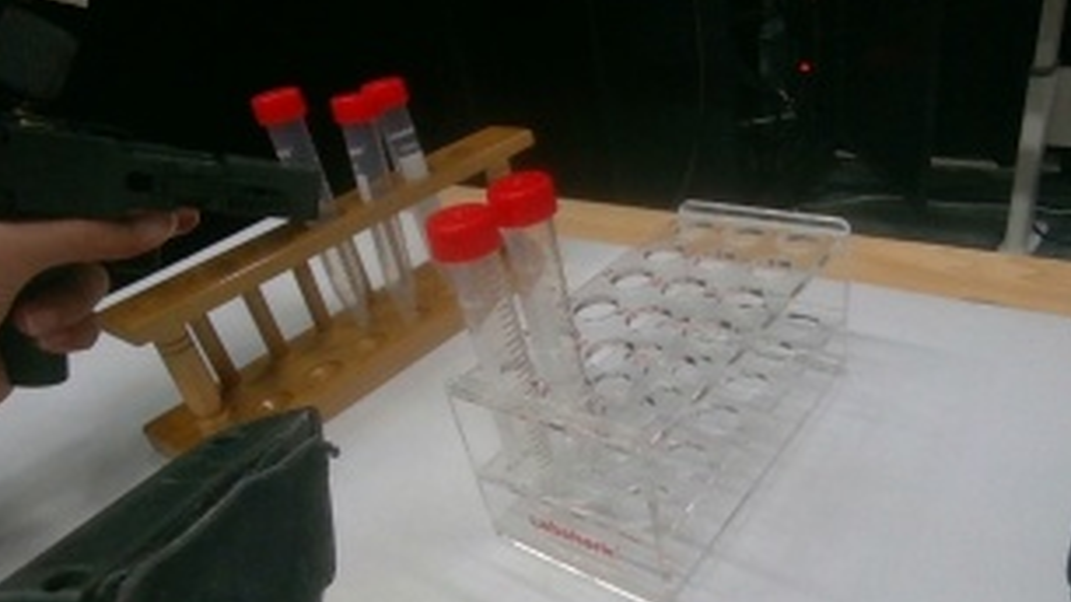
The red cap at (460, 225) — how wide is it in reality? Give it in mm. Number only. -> 20
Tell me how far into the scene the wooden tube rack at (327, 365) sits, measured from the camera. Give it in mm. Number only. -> 392
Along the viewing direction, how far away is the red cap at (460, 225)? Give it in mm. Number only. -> 216
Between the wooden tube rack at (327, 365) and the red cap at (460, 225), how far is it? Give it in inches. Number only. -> 8.2
